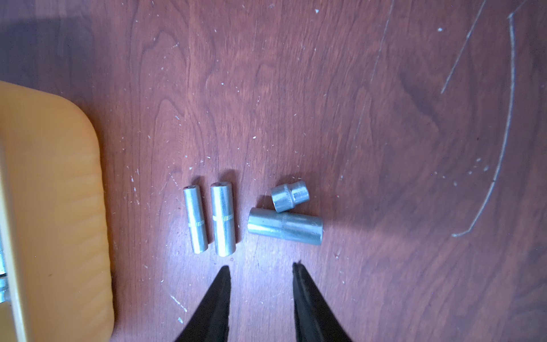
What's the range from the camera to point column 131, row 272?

approximately 17.1 centimetres

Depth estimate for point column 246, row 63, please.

approximately 12.8 centimetres

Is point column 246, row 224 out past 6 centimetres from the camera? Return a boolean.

true

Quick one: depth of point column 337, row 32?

approximately 11.4 centimetres

